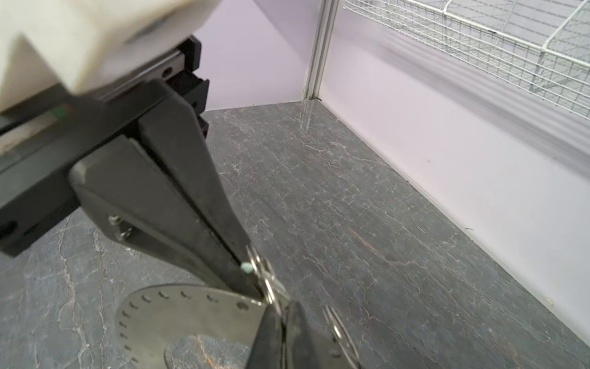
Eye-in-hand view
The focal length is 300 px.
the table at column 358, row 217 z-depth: 52.2 cm
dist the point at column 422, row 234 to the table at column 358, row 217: 10.7 cm
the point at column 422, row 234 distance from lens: 52.1 cm
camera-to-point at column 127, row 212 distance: 9.2 cm
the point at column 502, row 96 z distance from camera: 47.6 cm
